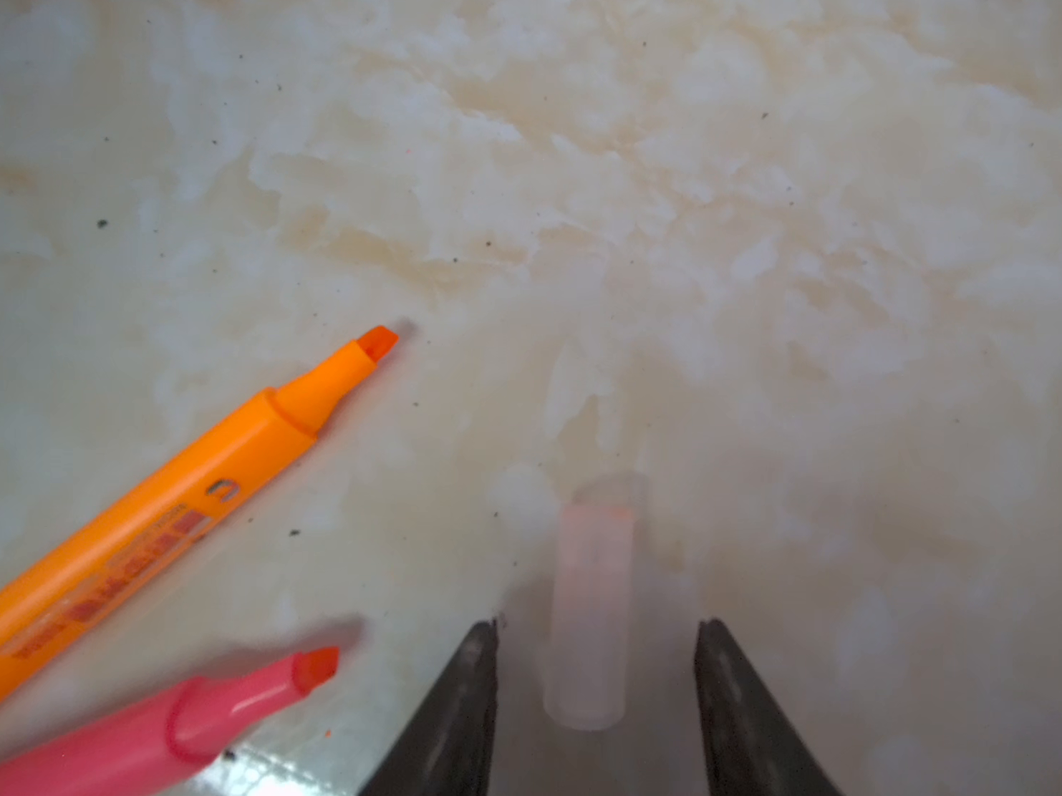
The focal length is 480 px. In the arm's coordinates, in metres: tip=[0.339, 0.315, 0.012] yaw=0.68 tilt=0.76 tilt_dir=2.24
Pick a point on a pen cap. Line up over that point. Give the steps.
Pen cap: at (588, 644)
Spot straight below the gripper: (590, 644)
Gap right in the picture ≈ -0.001 m
Gap up in the picture ≈ -0.001 m
Picture right, in the arm's axes = (cos(yaw), sin(yaw)) = (cos(0.68), sin(0.68)) = (0.778, 0.629)
Picture up, in the arm's axes = (-sin(yaw), cos(yaw)) = (-0.629, 0.778)
Move = gap right · picture right + gap up · picture up = -0.001 · (0.778, 0.629) + (-0.001) · (-0.629, 0.778) = (0.000, -0.001) m
Goal = tip + move = (0.339, 0.315) + (0.000, -0.001) = (0.339, 0.314) m
Distance to move = √(0.000² + (-0.001)²) = 0.001 m
Lined up before moving (within 0.02 m)? 0.001 < 0.02, so yes
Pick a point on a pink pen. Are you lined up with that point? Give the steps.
Pink pen: at (110, 763)
Spot straight below the gripper: (590, 644)
Gap right in the picture ≈ -0.084 m
Gap up in the picture ≈ -0.015 m
Picture right, in the arm's axes = (cos(yaw), sin(yaw)) = (cos(0.68), sin(0.68)) = (0.778, 0.629)
Picture up, in the arm's axes = (-sin(yaw), cos(yaw)) = (-0.629, 0.778)
Move = gap right · picture right + gap up · picture up = -0.084 · (0.778, 0.629) + (-0.015) · (-0.629, 0.778) = (-0.056, -0.065) m
Goal = tip + move = (0.339, 0.315) + (-0.056, -0.065) = (0.283, 0.250) m
Distance to move = √((-0.056)² + (-0.065)²) = 0.086 m
Lined up (within 0.02 m)? 0.086 ≥ 0.02, so no
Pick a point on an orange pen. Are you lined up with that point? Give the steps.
Orange pen: at (149, 545)
Spot straight below the gripper: (590, 644)
Gap right in the picture ≈ -0.085 m
Gap up in the picture ≈ 0.019 m
Picture right, in the arm's axes = (cos(yaw), sin(yaw)) = (cos(0.68), sin(0.68)) = (0.778, 0.629)
Picture up, in the arm's axes = (-sin(yaw), cos(yaw)) = (-0.629, 0.778)
Move = gap right · picture right + gap up · picture up = -0.085 · (0.778, 0.629) + 0.019 · (-0.629, 0.778) = (-0.078, -0.039) m
Goal = tip + move = (0.339, 0.315) + (-0.078, -0.039) = (0.261, 0.276) m
Distance to move = √((-0.078)² + (-0.039)²) = 0.087 m
Lined up (within 0.02 m)? 0.087 ≥ 0.02, so no
